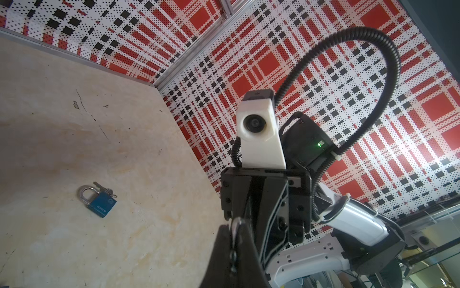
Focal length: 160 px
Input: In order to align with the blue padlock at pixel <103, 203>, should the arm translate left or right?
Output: For the blue padlock at pixel <103, 203>, it's left.
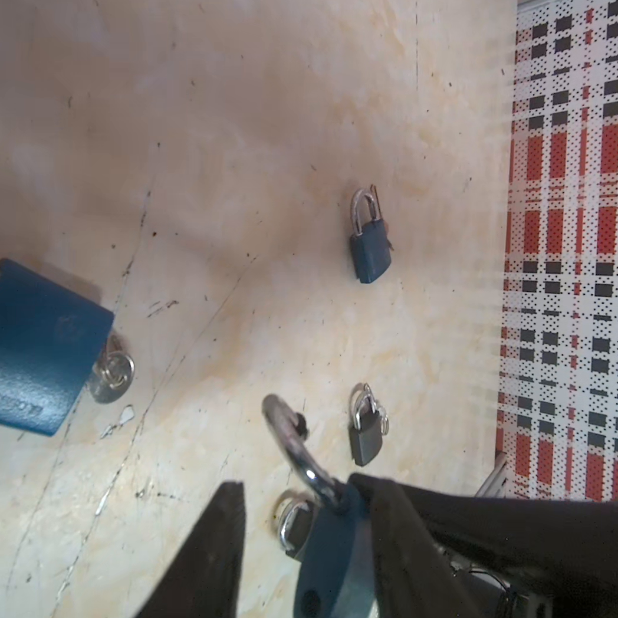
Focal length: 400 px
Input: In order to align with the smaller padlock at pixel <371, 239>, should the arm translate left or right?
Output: For the smaller padlock at pixel <371, 239>, it's right.
